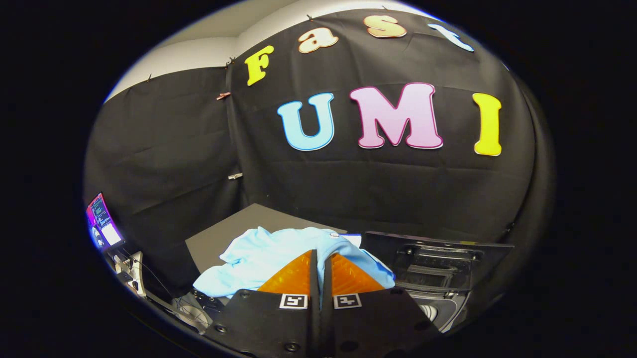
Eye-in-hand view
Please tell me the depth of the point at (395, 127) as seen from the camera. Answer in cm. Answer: 58.2 centimetres
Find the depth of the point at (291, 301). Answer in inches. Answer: 2.4 inches
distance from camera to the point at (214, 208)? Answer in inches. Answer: 36.2 inches
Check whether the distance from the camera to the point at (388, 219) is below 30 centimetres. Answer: nope
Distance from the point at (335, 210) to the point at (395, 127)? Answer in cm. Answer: 57.7 centimetres
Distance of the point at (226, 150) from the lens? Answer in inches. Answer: 37.8 inches
